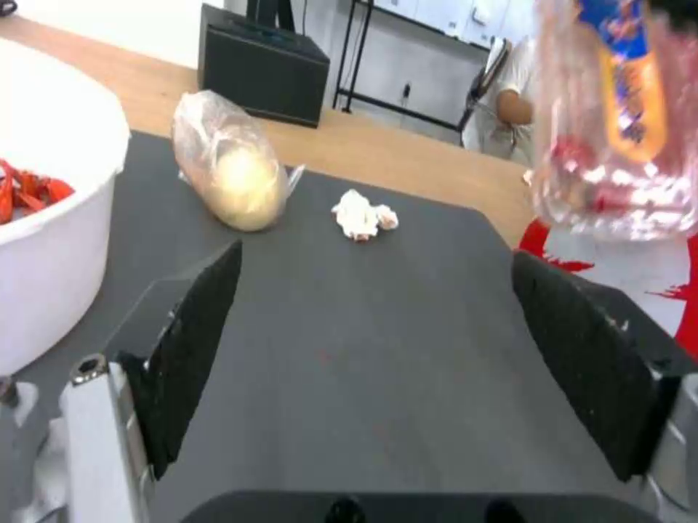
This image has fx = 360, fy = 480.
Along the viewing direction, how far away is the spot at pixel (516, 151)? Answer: 80.0 in.
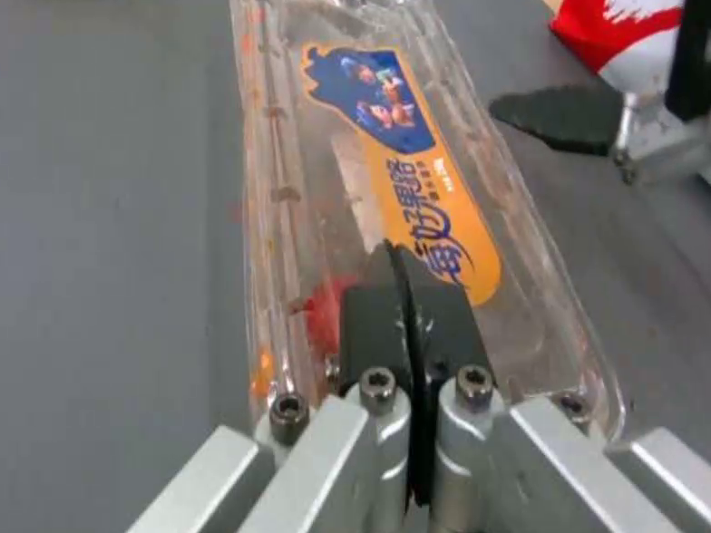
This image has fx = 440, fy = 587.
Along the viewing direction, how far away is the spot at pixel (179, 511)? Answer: 2.7 in.
